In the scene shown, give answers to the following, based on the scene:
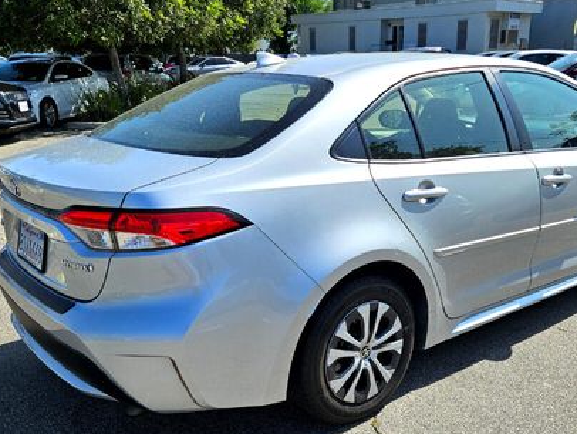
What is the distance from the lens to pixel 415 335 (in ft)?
10.5

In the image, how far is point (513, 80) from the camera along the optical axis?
368 cm

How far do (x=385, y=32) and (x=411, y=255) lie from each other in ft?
139

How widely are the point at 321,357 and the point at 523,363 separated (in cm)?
144

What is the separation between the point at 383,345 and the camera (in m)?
2.97

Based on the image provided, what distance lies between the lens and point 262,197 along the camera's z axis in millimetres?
2544

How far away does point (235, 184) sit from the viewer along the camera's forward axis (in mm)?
2525

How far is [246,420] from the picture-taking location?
3.08m

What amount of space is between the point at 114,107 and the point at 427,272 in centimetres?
1346

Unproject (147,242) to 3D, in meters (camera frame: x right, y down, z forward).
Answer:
(-0.51, 0.10, 2.39)

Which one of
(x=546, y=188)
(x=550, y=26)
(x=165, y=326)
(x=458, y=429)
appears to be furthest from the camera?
(x=550, y=26)

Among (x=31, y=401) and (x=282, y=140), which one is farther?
(x=31, y=401)

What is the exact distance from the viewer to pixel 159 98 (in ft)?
12.6

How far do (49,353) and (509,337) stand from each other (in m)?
2.60

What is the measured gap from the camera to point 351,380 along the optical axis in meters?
2.89

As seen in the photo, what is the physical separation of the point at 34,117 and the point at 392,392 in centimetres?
1202

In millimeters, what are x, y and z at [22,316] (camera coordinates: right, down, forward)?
(-1200, 455, 3006)

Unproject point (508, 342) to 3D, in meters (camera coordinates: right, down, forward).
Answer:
(1.34, 0.76, 3.79)

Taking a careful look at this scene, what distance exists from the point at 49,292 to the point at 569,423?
95.7 inches

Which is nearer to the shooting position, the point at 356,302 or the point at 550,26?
the point at 356,302

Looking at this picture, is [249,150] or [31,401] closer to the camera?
[249,150]

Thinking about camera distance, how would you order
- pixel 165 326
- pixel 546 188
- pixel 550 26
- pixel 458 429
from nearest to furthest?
pixel 165 326 → pixel 458 429 → pixel 546 188 → pixel 550 26

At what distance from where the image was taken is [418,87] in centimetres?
324
